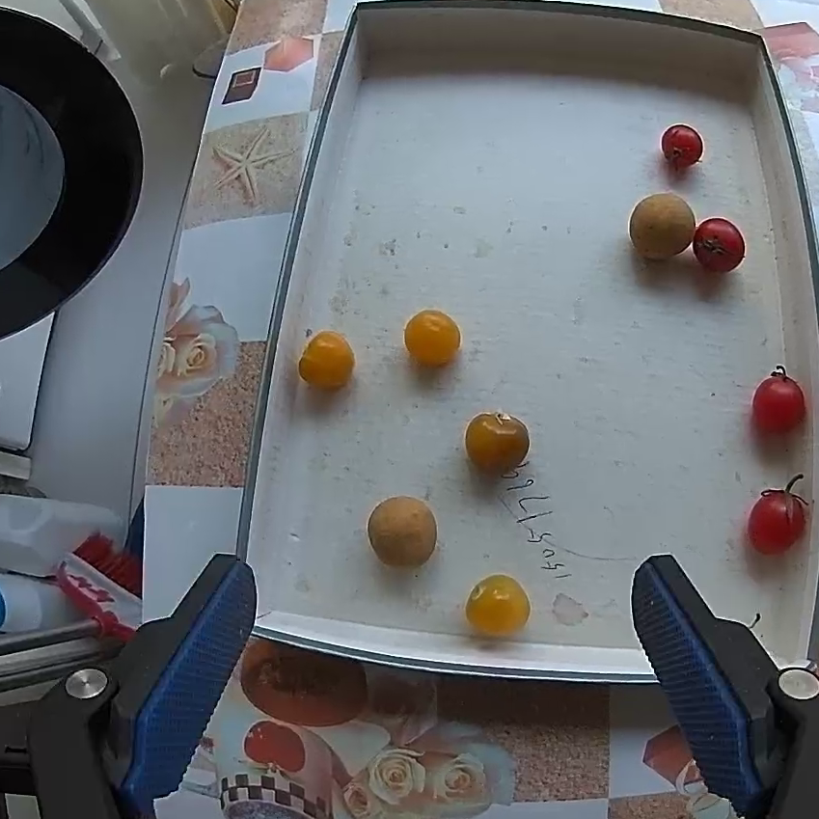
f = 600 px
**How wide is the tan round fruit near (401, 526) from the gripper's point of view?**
2.4 cm.

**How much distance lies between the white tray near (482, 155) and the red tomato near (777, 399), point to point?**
16.4 cm.

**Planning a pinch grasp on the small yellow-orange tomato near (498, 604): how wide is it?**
2.2 cm.

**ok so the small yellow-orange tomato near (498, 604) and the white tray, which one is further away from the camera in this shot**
The white tray.

